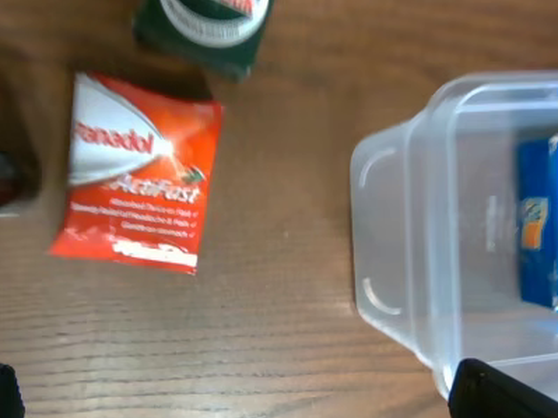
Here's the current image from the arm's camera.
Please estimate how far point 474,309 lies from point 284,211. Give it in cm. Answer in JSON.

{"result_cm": 13.9}

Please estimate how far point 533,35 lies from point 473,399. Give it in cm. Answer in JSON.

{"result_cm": 29.0}

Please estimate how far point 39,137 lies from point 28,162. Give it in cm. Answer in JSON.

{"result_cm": 1.4}

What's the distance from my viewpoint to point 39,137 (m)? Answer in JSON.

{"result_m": 0.223}

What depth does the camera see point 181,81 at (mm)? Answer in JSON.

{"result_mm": 244}

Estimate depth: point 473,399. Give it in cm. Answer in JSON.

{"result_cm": 9.0}

